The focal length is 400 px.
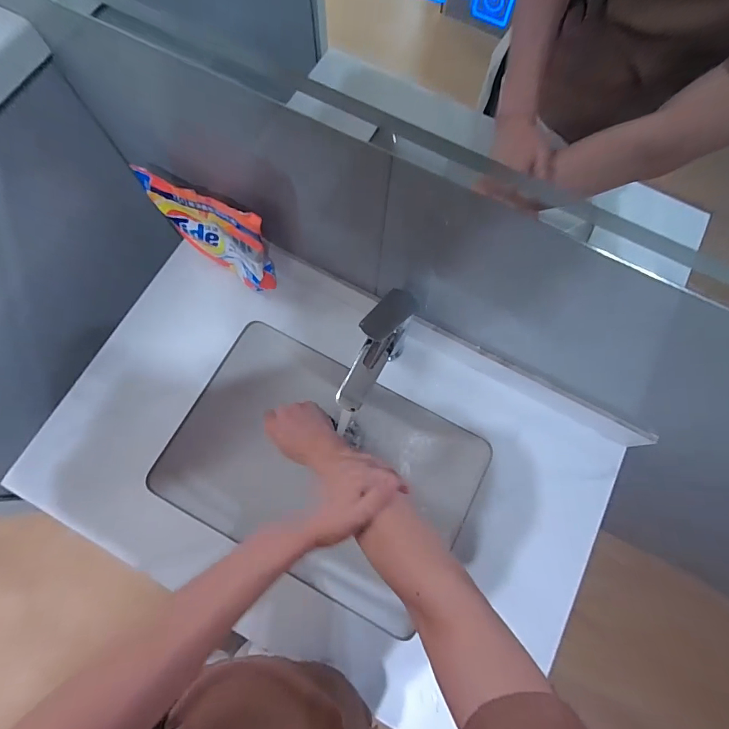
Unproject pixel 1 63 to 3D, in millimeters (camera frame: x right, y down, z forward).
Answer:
(-380, -315, 419)

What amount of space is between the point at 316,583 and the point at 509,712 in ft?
1.19

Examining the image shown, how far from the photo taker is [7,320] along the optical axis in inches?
22.16

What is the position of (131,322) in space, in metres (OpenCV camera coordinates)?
(-0.370, -0.066, 0.635)

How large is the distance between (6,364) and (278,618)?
53.7 centimetres

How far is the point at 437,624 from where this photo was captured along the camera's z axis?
0.32 m

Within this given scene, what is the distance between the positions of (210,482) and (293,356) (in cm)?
23.2

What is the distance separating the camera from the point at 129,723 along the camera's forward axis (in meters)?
0.28

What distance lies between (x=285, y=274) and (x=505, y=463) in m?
0.46

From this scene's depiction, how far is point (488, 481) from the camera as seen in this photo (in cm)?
60.8

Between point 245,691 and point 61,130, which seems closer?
point 245,691

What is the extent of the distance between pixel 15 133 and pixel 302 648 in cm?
73.0

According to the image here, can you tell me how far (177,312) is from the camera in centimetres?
64.2

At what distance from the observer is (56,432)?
0.59 metres

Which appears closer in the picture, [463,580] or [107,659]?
[107,659]

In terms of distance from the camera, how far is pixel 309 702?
40.0cm

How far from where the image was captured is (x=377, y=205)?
1.947 feet

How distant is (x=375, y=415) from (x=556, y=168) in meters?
0.48

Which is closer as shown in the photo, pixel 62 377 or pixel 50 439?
pixel 50 439

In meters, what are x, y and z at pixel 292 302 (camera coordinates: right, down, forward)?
(-0.117, -0.100, 0.651)

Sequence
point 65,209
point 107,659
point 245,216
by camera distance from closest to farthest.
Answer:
point 107,659 → point 245,216 → point 65,209

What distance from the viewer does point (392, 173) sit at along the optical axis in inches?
22.46

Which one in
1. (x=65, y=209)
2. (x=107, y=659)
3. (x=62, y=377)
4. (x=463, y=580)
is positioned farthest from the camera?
(x=62, y=377)
